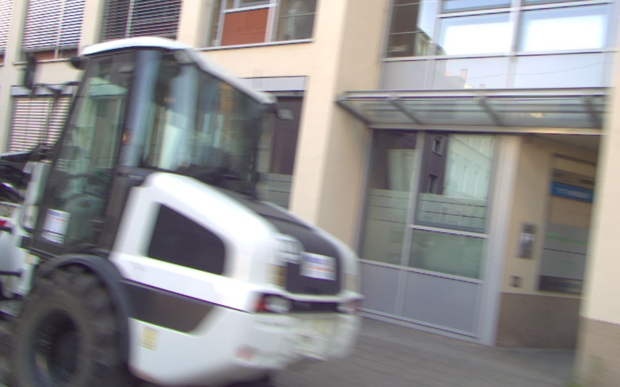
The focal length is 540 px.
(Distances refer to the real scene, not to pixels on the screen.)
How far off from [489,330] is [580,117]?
130 inches

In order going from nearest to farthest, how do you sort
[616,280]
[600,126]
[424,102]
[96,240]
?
1. [96,240]
2. [616,280]
3. [600,126]
4. [424,102]

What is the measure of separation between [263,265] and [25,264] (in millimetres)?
2743

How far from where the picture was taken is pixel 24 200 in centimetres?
473

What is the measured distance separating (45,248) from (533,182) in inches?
241

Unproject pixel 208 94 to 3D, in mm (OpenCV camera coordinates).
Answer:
(-769, -728, 4242)

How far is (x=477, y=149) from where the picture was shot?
7712 millimetres

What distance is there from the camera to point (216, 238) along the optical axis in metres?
3.16

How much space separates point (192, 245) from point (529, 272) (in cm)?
561

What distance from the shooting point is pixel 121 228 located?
3389mm

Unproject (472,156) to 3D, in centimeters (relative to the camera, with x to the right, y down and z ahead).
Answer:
(239, -53, 773)

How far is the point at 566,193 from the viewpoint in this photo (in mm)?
7607

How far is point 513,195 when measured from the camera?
24.1 feet

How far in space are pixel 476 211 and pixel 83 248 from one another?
560 cm

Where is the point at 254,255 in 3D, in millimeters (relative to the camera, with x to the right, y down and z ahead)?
(-307, 338, 3040)

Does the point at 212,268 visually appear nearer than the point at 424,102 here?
Yes

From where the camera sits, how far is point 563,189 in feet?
24.8

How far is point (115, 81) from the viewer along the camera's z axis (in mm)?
3986

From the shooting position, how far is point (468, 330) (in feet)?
24.4

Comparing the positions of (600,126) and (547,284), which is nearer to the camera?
(600,126)

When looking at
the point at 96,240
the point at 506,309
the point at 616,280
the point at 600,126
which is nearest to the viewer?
the point at 96,240

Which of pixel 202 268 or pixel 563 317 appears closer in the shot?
pixel 202 268

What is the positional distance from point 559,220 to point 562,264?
0.61 meters
